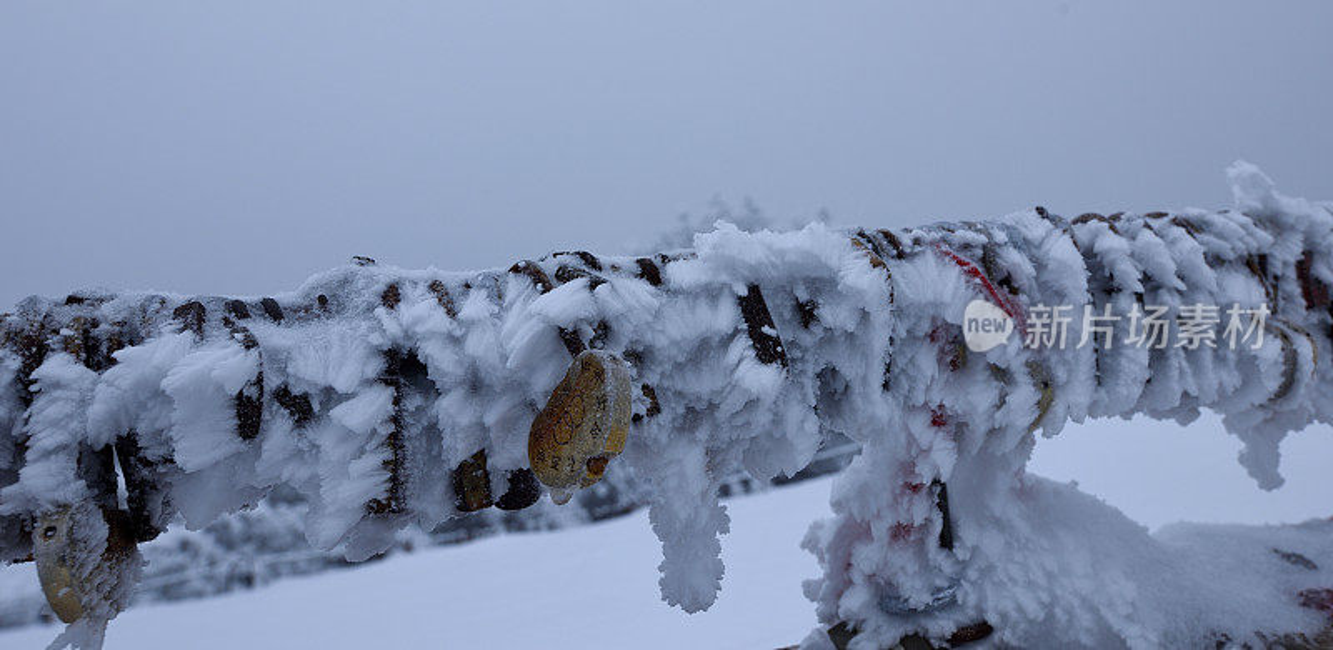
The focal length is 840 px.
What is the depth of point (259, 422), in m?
0.31
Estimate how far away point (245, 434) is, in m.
0.31
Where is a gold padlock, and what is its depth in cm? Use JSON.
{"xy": [582, 424], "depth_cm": 29.3}
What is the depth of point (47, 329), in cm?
29.5
